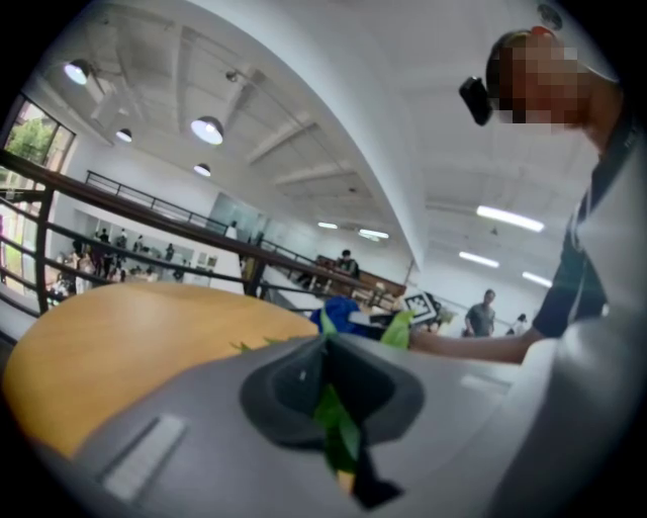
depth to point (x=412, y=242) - 3.3 meters
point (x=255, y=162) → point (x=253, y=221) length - 2.6 meters
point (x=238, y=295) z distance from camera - 0.7 meters
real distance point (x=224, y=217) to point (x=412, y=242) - 6.7 meters
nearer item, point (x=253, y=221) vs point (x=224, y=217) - Point (x=224, y=217)
